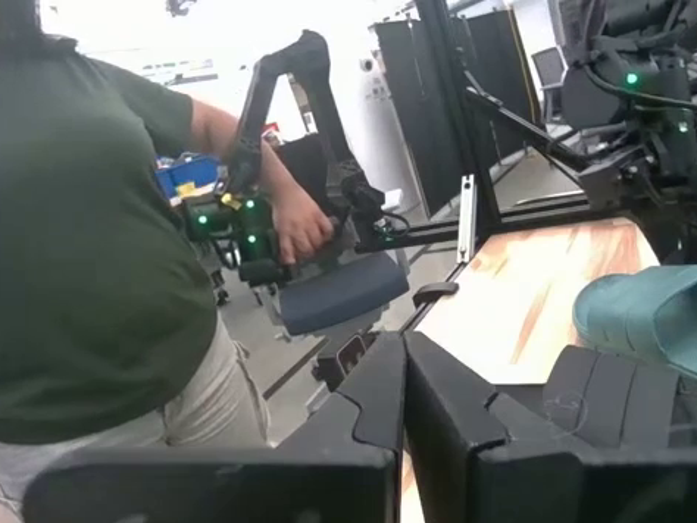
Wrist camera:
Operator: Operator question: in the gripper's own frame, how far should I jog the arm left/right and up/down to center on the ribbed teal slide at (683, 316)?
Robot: right 229 mm; down 101 mm
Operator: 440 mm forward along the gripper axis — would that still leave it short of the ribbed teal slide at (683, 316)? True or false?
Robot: false
